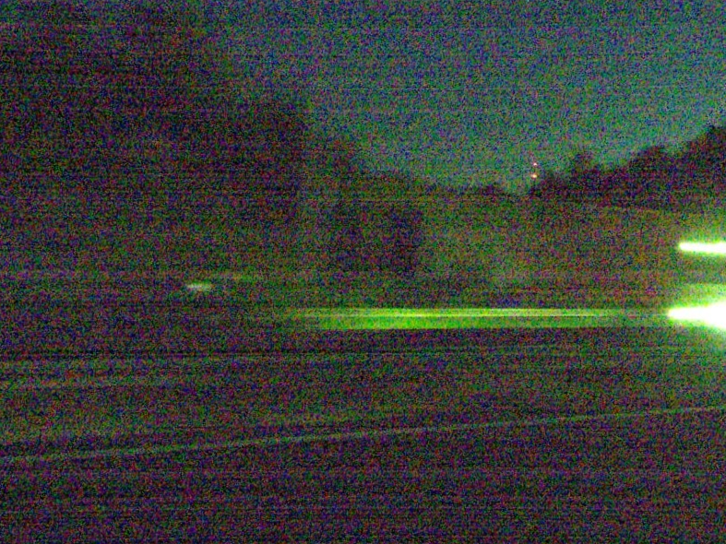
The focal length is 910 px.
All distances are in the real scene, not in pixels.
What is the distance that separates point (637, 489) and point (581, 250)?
41.5 m

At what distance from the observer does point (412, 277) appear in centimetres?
3677

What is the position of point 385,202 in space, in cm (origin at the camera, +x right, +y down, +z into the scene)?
(101, -297, 4061)

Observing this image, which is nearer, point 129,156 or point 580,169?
point 129,156

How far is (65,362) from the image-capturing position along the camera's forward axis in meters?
10.1

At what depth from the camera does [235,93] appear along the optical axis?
3574 centimetres

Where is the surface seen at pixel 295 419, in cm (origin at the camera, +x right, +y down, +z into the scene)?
(-80, 170, 1080)

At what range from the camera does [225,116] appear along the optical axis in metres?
37.0

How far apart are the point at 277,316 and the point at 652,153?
2574 inches

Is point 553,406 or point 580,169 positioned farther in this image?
point 580,169

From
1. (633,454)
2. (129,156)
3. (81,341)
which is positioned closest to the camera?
(633,454)

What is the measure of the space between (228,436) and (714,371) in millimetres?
8903

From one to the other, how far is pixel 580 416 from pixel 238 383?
427 cm

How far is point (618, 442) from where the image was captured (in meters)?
9.26

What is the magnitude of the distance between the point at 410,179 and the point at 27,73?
1655 centimetres

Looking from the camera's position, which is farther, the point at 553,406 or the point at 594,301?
the point at 594,301

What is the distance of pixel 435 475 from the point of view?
24.5 ft

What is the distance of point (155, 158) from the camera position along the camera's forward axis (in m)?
35.7

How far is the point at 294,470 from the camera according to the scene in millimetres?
7629

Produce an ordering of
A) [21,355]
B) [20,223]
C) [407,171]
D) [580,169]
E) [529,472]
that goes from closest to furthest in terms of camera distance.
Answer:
[529,472] < [21,355] < [20,223] < [407,171] < [580,169]

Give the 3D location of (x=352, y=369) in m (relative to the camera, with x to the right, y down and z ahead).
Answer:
(-0.13, 1.22, 11.84)

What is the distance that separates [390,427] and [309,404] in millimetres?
1175

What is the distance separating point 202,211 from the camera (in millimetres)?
35550
